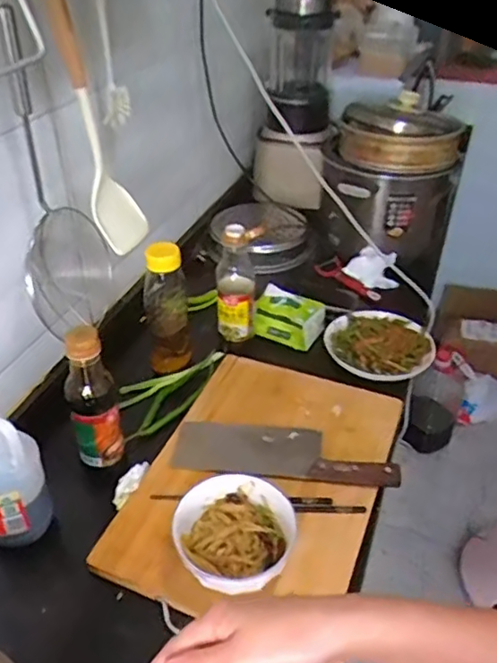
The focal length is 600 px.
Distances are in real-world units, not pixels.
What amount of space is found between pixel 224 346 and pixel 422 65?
39.59 inches

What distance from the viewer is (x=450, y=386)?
5.563ft

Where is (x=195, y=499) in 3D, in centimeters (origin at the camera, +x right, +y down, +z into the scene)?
(-6.4, 20.3, 72.6)

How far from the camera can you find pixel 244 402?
94.7 centimetres

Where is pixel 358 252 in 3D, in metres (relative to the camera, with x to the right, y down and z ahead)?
(0.209, -0.150, 1.145)

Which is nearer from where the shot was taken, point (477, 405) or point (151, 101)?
point (151, 101)

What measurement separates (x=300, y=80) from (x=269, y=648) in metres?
1.131

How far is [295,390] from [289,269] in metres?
0.369

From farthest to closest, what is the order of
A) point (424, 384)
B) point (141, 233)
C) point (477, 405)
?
1. point (477, 405)
2. point (424, 384)
3. point (141, 233)

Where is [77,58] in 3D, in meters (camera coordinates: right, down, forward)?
(-0.205, -0.328, 0.710)

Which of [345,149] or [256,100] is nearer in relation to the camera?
[345,149]

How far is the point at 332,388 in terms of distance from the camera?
3.058ft

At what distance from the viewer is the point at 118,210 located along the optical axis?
82.2cm

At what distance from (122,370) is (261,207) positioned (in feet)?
1.657

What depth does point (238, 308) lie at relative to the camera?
0.970 metres

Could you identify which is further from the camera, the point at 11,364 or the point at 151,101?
the point at 151,101

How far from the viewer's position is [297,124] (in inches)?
47.53

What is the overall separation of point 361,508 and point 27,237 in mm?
565

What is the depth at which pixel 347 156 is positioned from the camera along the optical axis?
107.6 cm

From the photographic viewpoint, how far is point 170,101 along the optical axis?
1.170m

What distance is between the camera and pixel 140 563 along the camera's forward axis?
0.699m

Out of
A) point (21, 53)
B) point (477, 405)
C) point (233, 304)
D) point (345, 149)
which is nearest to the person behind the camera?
point (21, 53)

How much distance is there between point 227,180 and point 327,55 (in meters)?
0.320
